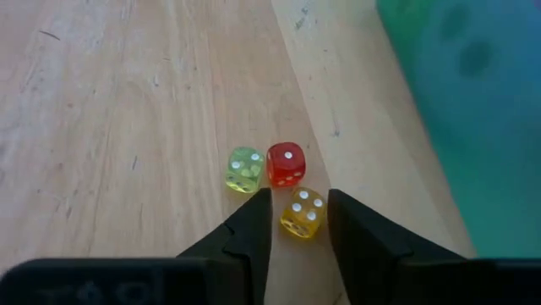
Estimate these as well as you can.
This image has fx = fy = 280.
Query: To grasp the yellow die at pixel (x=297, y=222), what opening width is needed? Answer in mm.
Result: 14 mm.
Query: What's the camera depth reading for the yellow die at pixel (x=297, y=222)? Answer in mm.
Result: 100 mm.
